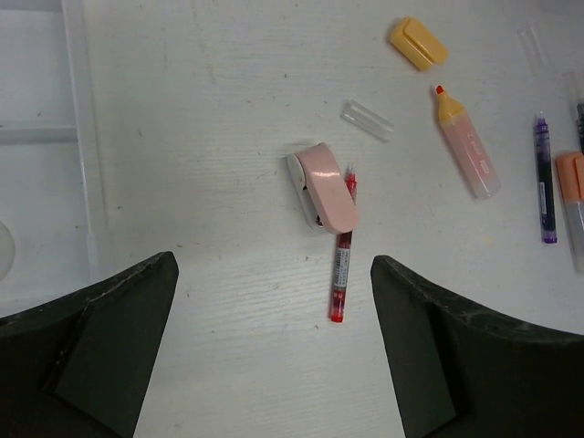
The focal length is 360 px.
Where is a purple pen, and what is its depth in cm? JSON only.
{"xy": [544, 177], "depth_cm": 32.5}
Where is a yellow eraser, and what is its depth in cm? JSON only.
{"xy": [418, 43], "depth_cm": 27.4}
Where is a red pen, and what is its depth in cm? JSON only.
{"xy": [342, 265], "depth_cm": 27.5}
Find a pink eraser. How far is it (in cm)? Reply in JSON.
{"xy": [327, 188], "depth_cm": 23.9}
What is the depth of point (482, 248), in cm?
31.8
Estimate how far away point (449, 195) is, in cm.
30.6
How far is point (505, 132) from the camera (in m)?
0.317
